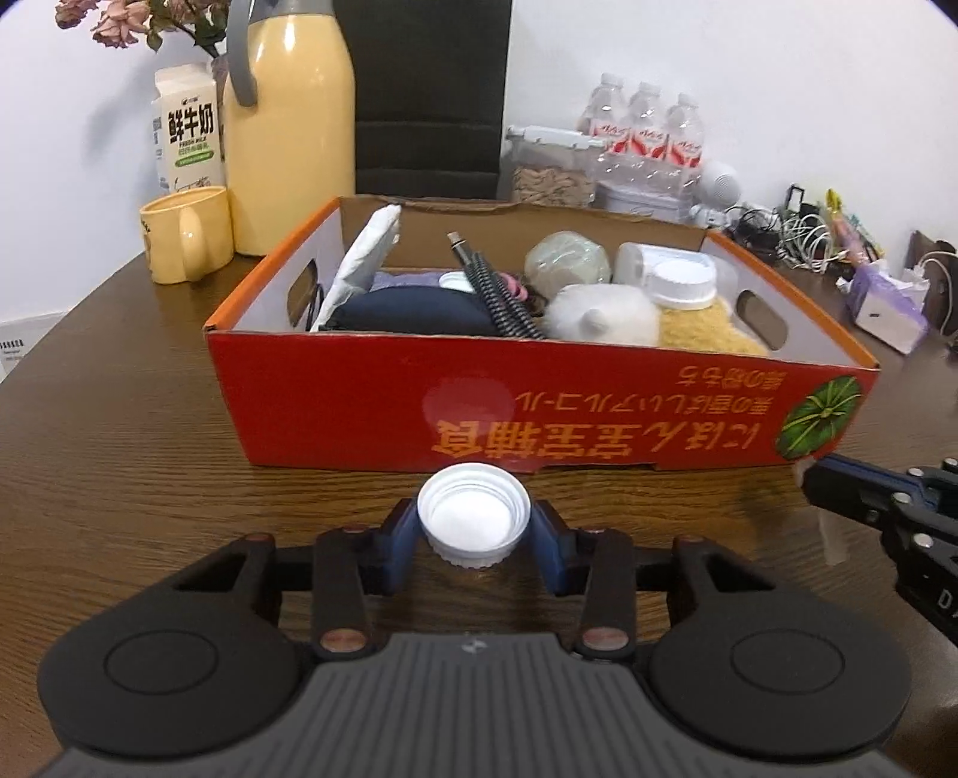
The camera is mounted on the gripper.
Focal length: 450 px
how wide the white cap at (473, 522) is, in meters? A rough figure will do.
0.04 meters
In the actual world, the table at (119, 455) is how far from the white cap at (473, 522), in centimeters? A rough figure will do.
19 centimeters
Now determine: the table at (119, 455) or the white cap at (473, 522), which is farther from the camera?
the table
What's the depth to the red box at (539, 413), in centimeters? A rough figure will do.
17 centimeters
